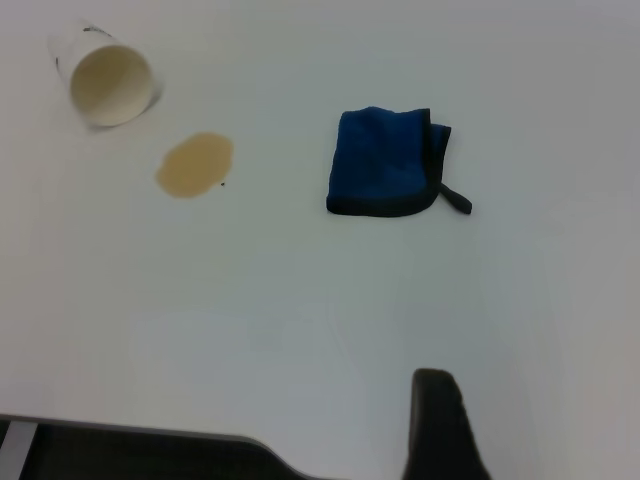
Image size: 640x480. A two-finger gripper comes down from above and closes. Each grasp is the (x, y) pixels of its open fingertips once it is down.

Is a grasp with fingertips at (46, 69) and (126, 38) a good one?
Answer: Yes

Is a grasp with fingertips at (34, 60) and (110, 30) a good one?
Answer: Yes

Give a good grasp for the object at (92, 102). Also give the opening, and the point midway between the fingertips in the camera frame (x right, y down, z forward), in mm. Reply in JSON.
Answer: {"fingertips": [[49, 72], [136, 41]], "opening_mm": 90, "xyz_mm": [-222, -190, 618]}

